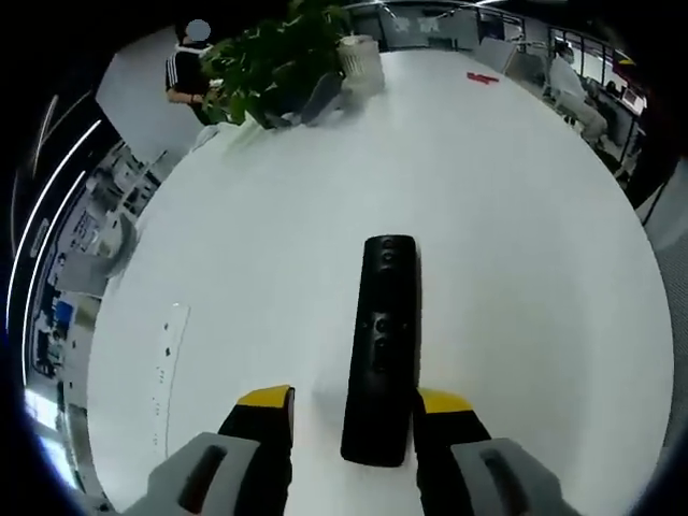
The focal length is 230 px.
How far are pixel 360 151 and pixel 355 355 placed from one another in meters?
0.24

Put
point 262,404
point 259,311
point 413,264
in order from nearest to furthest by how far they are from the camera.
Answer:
point 262,404
point 413,264
point 259,311

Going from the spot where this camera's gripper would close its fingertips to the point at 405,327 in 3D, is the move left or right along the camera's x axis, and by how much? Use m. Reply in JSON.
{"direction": "right", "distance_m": 0.033}

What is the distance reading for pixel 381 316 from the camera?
136mm

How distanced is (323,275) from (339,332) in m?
0.05

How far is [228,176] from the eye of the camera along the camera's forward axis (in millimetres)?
331

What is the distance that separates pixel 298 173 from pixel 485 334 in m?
0.27

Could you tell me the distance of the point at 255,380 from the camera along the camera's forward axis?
15.2 centimetres

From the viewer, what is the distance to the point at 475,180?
0.634 ft

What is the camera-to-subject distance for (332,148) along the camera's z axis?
0.908ft

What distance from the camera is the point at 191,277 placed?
0.751ft

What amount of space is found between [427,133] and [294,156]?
0.19 meters

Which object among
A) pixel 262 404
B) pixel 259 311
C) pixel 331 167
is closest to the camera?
pixel 262 404

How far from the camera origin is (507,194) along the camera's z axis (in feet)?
0.58

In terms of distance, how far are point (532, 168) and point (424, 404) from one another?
0.28 m

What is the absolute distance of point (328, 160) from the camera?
0.26 meters

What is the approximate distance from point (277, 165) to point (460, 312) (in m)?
0.31

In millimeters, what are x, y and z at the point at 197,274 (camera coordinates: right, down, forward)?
(-193, -1, 228)

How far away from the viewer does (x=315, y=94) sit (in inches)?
10.50

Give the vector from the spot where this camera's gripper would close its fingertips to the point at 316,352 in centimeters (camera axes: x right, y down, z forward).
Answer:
(-2.5, 0.4, 2.9)

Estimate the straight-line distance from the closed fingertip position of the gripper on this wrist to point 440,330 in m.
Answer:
0.06

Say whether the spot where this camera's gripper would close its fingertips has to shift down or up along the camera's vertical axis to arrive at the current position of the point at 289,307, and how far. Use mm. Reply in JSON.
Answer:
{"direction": "up", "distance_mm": 24}

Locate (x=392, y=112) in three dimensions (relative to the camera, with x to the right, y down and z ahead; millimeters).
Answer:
(61, -270, 302)

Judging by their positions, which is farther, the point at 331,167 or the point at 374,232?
the point at 331,167

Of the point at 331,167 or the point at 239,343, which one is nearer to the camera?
the point at 239,343

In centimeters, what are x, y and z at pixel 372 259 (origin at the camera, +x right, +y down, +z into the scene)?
(1.1, -1.1, 15.8)

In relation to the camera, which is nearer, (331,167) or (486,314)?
(486,314)
